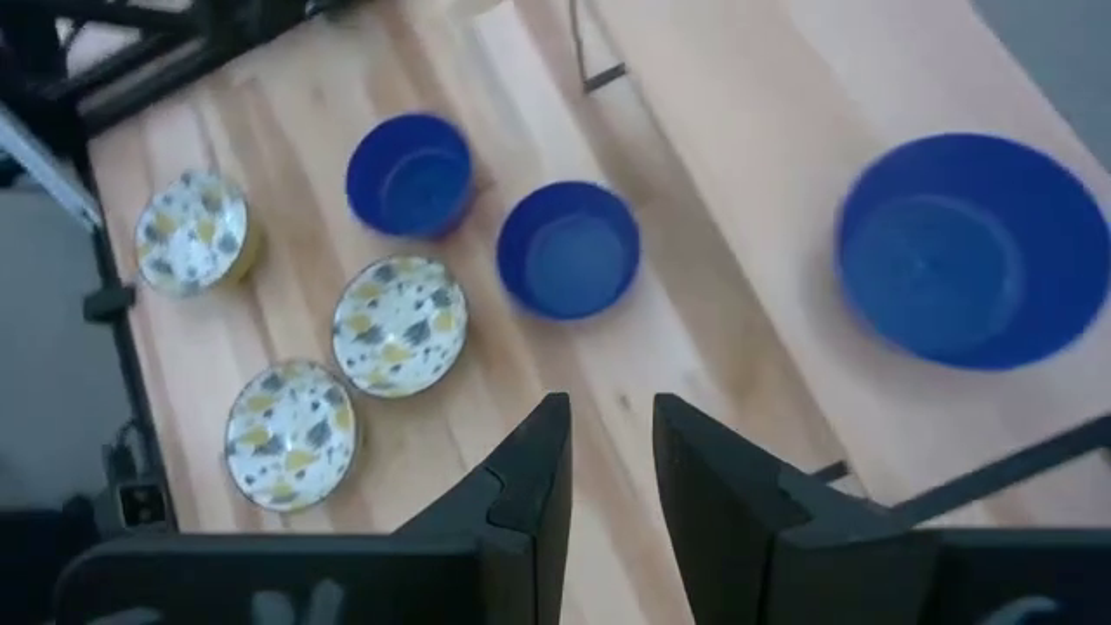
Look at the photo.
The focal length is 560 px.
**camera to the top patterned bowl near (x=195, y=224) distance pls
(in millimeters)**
approx. 559 millimeters

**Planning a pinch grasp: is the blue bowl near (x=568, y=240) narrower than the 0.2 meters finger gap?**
yes

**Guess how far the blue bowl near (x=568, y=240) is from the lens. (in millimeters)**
approx. 514 millimeters

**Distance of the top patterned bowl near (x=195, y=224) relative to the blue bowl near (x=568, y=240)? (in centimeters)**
approx. 37.6 centimeters

